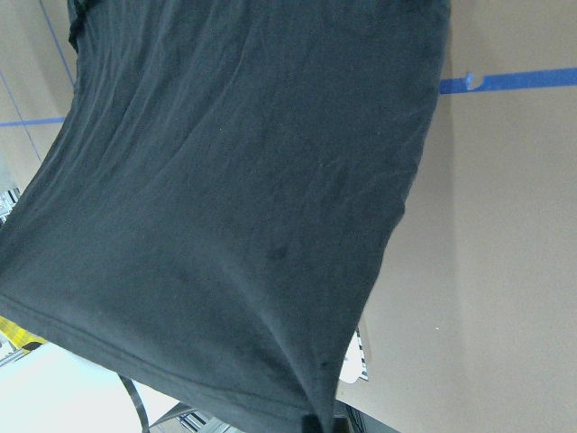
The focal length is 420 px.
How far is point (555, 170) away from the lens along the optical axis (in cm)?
26.5

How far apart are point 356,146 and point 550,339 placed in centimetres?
21.0

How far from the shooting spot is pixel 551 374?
0.330 meters

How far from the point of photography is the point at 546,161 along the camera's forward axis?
0.871 feet

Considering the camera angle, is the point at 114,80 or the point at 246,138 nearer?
the point at 246,138

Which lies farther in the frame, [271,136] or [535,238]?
[271,136]

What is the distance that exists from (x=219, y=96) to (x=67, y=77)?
0.477 metres

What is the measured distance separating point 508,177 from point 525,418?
0.744 feet

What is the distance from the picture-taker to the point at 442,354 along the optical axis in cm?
40.0

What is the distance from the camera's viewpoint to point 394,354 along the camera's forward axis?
0.447m

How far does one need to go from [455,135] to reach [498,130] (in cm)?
2.9

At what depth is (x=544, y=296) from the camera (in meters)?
0.307

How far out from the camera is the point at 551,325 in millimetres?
313

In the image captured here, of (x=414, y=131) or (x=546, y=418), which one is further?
(x=546, y=418)

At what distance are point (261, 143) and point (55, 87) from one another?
613mm

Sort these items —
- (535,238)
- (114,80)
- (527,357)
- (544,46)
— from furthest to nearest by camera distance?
(114,80)
(527,357)
(535,238)
(544,46)

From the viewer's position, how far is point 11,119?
106.3 centimetres

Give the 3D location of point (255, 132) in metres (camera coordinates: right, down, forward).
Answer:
(-0.028, -0.069, 0.346)

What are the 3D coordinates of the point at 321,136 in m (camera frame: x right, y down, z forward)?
(0.025, -0.061, 0.322)

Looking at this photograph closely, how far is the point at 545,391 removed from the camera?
340 mm

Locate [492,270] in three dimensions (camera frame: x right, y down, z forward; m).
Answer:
(0.159, 0.043, 0.326)

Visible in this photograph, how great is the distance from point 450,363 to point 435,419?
3.73 inches

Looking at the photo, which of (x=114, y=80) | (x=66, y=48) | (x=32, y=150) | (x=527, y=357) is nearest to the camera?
(x=527, y=357)
